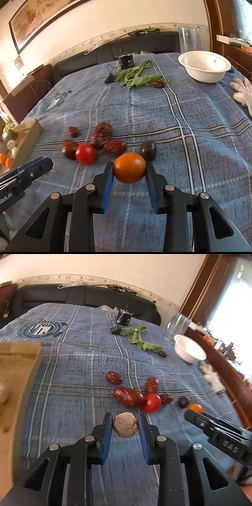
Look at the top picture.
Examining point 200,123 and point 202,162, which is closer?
point 202,162

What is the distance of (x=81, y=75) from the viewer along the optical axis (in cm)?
52.5

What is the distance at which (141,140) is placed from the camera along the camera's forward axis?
0.169 m

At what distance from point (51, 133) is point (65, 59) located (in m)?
1.563

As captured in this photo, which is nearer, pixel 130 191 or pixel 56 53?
pixel 130 191

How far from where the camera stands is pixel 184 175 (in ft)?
0.379

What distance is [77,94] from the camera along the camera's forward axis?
365 millimetres

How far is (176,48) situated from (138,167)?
1275 millimetres

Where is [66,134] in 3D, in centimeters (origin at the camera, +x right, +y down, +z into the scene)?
(-12.2, 1.6, 22.4)

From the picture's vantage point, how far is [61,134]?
22.9cm

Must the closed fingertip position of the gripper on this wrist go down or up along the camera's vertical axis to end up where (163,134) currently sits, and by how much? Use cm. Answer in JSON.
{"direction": "up", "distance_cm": 3.3}

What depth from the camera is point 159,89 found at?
25.4cm

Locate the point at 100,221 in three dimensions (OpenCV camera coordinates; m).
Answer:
(-0.029, 0.104, 0.098)

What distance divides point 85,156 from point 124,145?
54mm

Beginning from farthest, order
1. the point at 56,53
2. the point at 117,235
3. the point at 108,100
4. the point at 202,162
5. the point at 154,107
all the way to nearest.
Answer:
the point at 56,53
the point at 108,100
the point at 154,107
the point at 202,162
the point at 117,235

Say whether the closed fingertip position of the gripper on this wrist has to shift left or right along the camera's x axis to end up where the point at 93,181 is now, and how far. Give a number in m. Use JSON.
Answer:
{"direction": "left", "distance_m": 0.029}

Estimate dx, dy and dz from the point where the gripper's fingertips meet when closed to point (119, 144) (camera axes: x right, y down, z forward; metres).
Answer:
(-0.012, -0.021, 0.028)

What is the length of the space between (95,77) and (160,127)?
14.85 inches

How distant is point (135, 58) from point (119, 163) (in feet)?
1.698

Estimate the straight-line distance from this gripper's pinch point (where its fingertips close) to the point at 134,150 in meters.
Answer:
0.036

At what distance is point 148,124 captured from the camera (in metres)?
0.180

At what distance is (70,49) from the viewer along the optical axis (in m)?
1.301

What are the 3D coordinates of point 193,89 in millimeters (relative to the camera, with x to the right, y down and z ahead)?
(142, -79, 215)

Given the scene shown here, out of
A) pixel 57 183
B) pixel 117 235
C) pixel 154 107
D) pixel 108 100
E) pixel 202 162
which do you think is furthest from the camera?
pixel 108 100

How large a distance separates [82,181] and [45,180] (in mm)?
81

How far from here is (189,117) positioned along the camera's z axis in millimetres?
176
